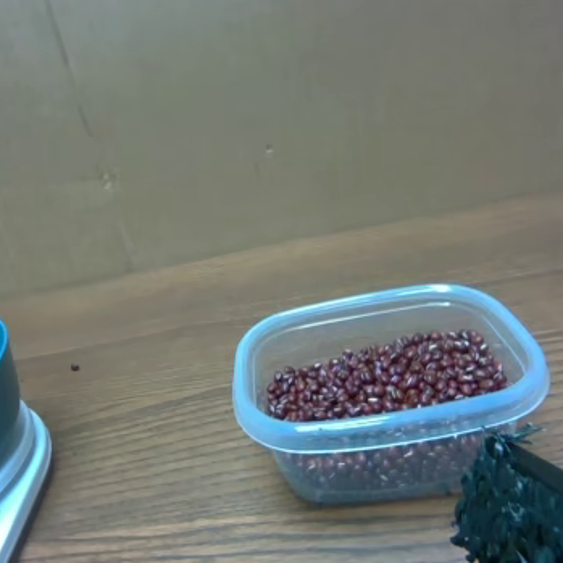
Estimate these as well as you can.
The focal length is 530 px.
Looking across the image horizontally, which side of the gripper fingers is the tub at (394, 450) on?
right
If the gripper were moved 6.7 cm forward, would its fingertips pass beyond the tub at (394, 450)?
Nope.
